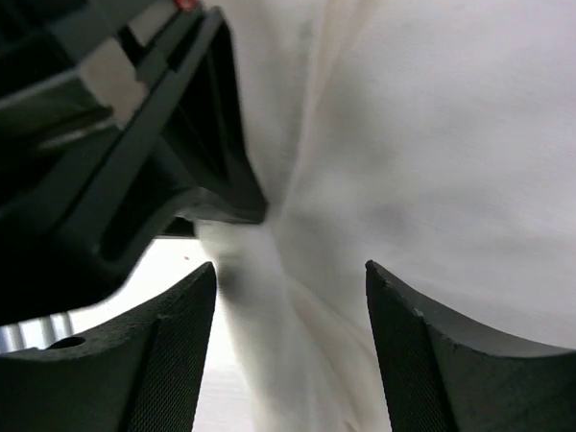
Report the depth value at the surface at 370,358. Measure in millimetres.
164
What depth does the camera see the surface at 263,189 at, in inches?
6.7
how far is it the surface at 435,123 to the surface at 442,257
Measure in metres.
0.052
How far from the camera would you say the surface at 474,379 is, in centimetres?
6.1
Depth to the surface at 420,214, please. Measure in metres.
0.148
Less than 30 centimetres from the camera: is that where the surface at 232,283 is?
Yes.
